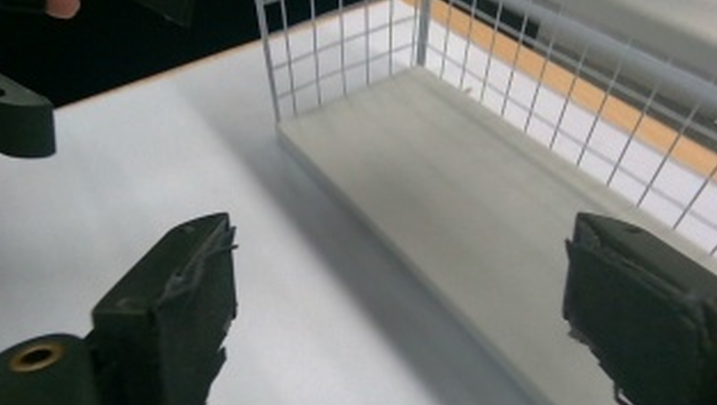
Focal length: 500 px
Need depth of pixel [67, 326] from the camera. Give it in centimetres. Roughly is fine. 30 centimetres.
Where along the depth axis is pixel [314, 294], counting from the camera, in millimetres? 314 millimetres.
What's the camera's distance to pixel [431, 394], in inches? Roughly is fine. 11 inches.
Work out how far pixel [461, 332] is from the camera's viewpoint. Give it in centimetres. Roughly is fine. 29 centimetres.
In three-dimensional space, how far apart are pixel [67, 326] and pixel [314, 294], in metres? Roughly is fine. 0.15 metres.
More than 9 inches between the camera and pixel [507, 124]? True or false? True.
